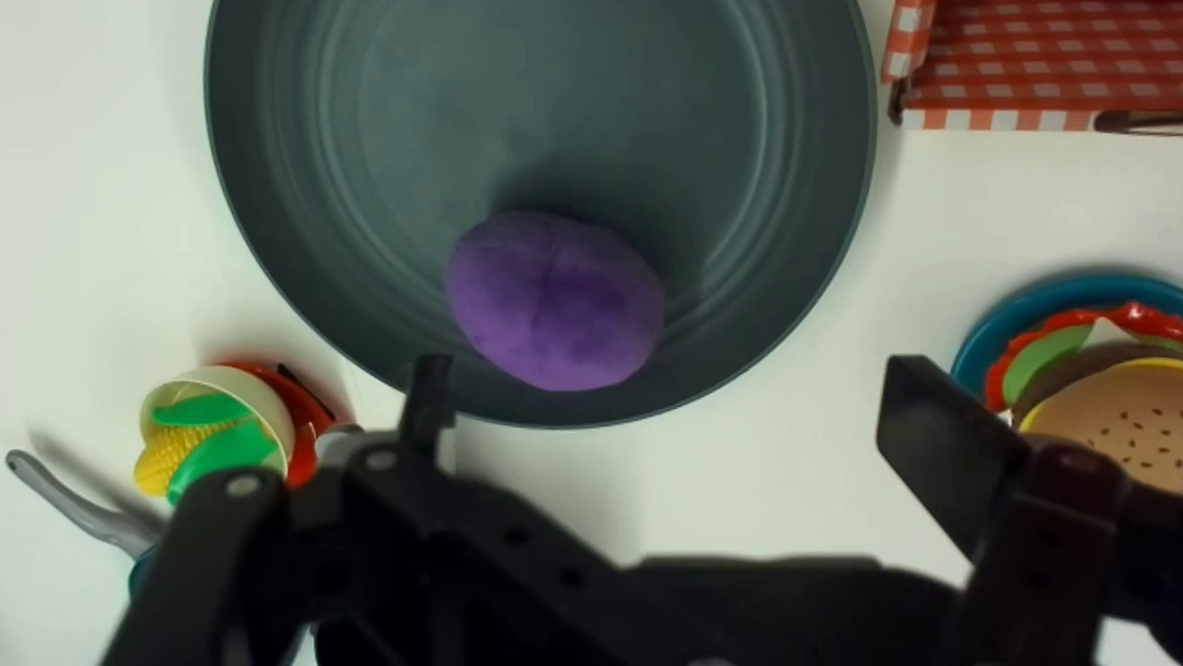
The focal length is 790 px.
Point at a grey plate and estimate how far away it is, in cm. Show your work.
Position in the image: (530, 51)
Edge pixels: (214, 158), (875, 158)
Span in pixels = 875 - 214 = 661 px
Real span ≈ 25.6 cm
Depth = focal length · real span / span in pixels = 790 · 25.6 / 661 = 30.6 cm
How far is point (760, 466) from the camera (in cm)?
37.5
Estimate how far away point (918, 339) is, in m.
0.328
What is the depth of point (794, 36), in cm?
27.4
